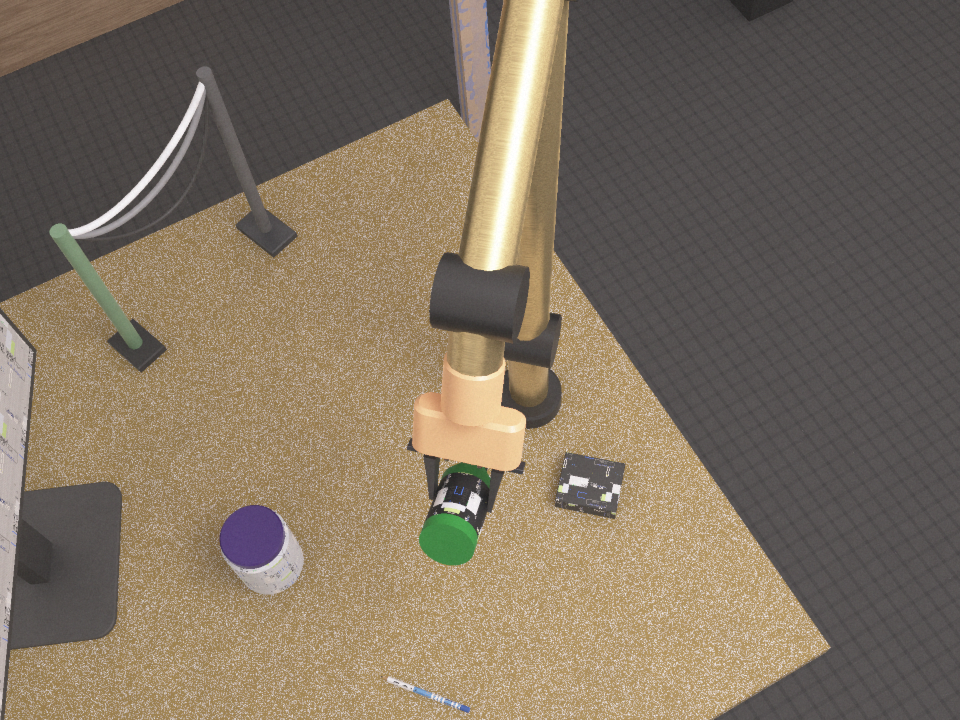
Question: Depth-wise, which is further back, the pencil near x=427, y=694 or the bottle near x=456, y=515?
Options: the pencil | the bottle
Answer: the pencil

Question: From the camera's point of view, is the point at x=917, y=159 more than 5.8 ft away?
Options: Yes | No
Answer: Yes

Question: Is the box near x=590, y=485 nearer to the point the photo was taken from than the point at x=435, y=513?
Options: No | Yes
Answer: No

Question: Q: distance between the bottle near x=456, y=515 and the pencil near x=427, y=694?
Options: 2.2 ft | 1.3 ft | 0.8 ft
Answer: 1.3 ft

